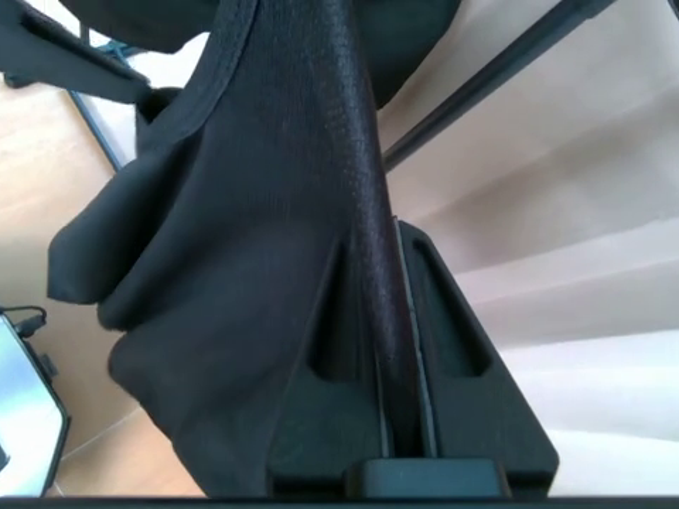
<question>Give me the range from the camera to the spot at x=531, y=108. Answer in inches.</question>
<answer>approx. 24.4 inches</answer>
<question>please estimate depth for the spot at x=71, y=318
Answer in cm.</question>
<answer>approx. 106.5 centimetres</answer>
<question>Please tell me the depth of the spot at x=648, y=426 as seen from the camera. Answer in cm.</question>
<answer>approx. 70.8 centimetres</answer>
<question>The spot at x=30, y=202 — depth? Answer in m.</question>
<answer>approx. 1.082 metres</answer>
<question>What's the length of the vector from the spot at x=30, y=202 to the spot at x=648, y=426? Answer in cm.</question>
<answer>approx. 133.8 centimetres</answer>
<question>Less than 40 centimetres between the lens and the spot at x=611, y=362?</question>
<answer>no</answer>
